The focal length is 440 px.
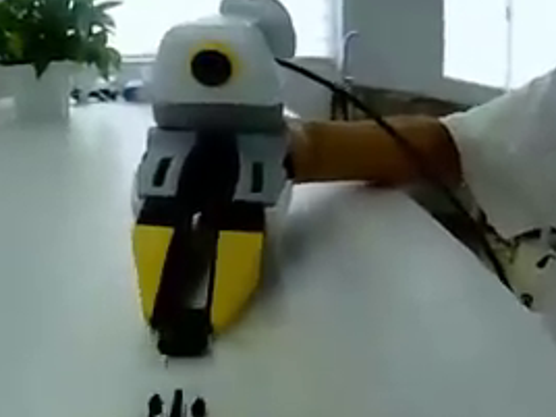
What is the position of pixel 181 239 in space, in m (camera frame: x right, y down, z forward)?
(-0.046, 0.015, 0.208)

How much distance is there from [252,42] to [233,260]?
12.0 centimetres

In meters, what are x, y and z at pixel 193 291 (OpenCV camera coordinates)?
(-0.042, 0.042, 0.219)

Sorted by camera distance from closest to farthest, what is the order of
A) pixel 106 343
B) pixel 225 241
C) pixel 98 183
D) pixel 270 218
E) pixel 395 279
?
pixel 106 343
pixel 225 241
pixel 270 218
pixel 395 279
pixel 98 183

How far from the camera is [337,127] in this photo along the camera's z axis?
0.370m

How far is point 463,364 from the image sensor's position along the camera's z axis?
183 millimetres

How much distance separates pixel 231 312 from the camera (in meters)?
0.185

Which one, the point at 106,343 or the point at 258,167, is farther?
the point at 258,167

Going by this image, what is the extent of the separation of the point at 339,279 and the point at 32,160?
1.316ft

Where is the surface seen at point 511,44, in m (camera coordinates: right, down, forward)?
(1.612, -1.051, 2.474)

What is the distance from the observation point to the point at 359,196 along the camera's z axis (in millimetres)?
422

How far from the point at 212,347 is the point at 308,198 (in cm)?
23.7

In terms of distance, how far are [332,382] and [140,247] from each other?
0.346 feet

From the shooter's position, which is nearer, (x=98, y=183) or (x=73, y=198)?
(x=73, y=198)

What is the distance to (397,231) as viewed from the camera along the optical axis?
33.7 cm

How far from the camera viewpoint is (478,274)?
10.85 inches

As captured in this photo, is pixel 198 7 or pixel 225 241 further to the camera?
pixel 198 7

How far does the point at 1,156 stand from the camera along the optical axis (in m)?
0.480

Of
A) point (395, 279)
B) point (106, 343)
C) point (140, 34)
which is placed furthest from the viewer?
point (140, 34)

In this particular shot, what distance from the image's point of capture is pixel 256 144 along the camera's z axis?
0.261 metres

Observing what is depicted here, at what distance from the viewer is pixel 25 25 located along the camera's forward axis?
2.518 ft

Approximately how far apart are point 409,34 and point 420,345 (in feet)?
8.171

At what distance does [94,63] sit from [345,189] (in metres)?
0.738
